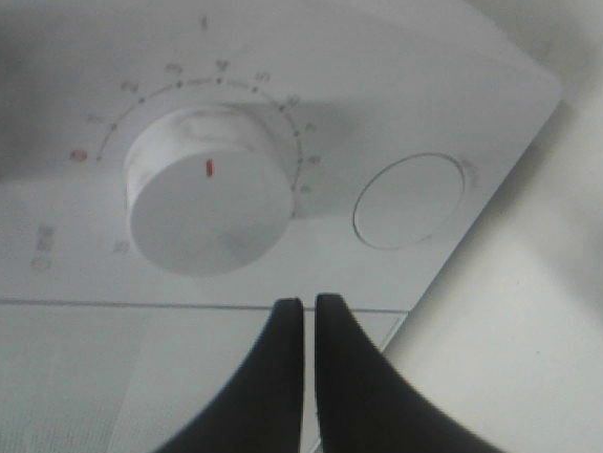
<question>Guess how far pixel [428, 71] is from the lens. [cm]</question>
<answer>It's about 12.6 centimetres away.</answer>
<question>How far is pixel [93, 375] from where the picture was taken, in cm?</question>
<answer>Estimated at 16.2 centimetres.</answer>
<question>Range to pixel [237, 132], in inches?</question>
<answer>The camera is 4.3 inches from pixel [237, 132].</answer>
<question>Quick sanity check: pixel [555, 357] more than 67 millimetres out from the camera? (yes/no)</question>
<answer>Yes.</answer>
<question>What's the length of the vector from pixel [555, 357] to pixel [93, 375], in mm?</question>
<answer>It comes to 137 millimetres.</answer>
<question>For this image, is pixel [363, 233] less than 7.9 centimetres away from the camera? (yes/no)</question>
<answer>No.</answer>
